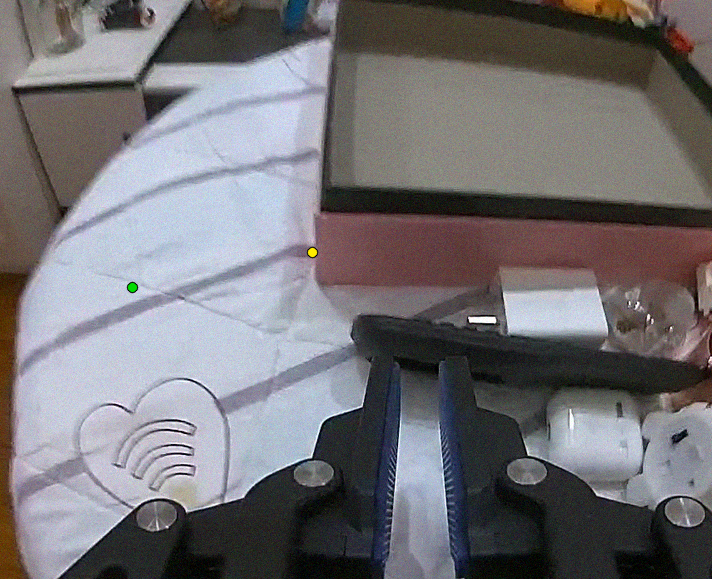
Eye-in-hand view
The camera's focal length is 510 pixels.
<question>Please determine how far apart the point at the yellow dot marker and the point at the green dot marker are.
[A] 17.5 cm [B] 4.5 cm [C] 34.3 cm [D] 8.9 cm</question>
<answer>D</answer>
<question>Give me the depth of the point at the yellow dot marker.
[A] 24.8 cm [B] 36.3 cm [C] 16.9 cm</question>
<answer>A</answer>
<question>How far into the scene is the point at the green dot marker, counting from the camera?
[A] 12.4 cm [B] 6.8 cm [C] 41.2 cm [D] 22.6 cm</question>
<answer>D</answer>
